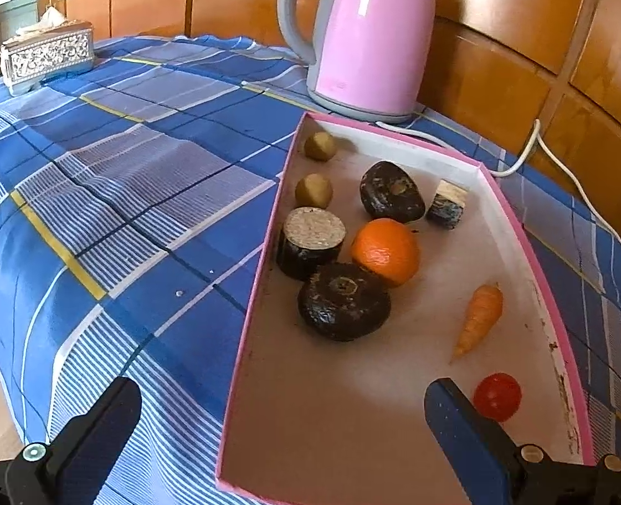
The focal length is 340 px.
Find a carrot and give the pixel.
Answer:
[479,319]

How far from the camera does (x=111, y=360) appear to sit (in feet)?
0.446

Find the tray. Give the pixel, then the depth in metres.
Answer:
(524, 249), 0.220 metres

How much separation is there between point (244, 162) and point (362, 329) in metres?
0.179

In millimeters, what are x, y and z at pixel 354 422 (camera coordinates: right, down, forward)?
(21, 74, 136)

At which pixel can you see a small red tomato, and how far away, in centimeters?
[497,396], 13.7 centimeters

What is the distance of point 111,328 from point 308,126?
236 mm

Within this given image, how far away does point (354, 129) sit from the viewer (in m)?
0.302

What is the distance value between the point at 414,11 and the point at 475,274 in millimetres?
294

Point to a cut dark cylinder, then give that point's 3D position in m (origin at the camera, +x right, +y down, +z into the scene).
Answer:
[313, 241], at (0.001, -0.005, 0.175)

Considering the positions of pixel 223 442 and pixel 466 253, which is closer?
pixel 223 442

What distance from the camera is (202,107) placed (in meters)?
0.346

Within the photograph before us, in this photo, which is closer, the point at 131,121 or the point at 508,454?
the point at 508,454

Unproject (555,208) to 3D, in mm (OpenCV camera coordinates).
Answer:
(335, -66, 373)

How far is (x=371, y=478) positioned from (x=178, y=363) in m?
0.100

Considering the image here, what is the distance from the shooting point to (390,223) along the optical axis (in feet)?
0.594

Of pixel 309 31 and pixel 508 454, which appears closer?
pixel 508 454

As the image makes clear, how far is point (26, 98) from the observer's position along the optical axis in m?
0.341

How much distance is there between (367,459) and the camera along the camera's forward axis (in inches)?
4.92

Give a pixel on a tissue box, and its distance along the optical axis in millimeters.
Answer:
[47, 56], 362 millimeters

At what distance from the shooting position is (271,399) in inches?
5.40

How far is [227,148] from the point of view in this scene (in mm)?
284

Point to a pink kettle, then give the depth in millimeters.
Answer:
(368, 25), 310 millimeters
